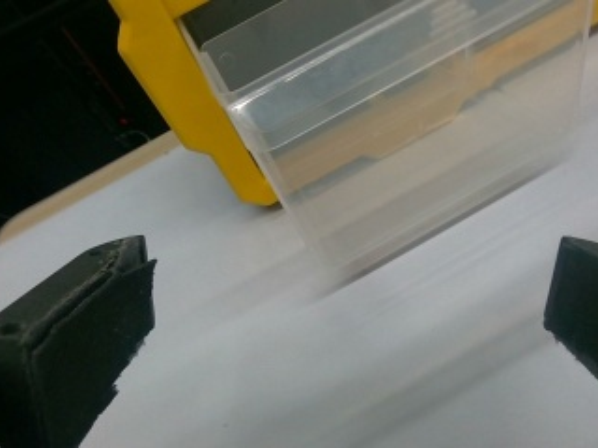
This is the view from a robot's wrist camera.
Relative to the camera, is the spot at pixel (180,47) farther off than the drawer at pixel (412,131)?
Yes
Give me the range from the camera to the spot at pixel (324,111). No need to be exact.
10 cm
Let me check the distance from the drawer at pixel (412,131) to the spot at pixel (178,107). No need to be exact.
10 cm
